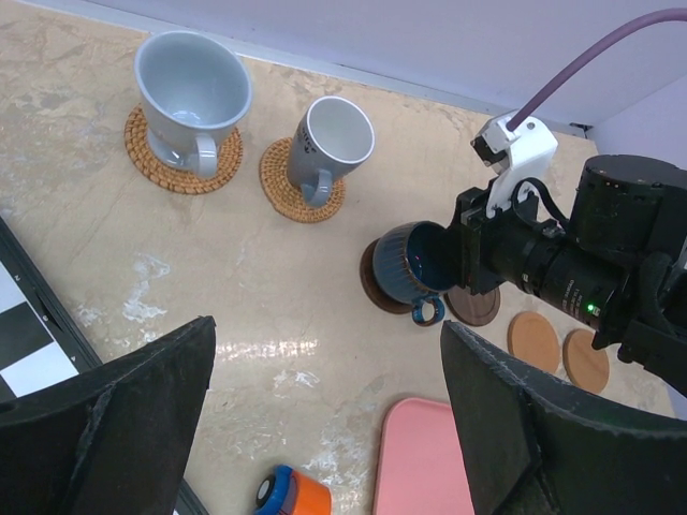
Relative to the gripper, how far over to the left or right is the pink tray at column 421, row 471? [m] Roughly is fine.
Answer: right: 0.08 meters
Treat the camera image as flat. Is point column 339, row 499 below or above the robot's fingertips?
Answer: below
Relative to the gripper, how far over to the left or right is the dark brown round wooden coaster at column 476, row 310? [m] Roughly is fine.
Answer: right: 0.16 meters
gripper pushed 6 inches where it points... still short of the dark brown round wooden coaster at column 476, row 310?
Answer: yes
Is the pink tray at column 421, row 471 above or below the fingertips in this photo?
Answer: below
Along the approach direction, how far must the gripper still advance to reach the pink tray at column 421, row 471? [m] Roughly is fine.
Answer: approx. 0.04 meters
